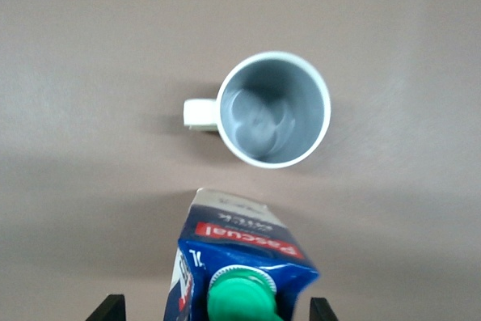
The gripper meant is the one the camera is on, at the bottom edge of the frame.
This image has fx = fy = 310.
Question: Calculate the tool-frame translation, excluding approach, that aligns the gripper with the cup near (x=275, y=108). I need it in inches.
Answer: Needs 1.9 inches to the right and 5.4 inches up to point at the cup near (x=275, y=108).

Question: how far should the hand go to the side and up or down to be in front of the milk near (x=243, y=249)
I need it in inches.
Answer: It needs 0.5 inches to the right and 1.5 inches up.

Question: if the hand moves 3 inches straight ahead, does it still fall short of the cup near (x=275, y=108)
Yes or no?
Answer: Yes

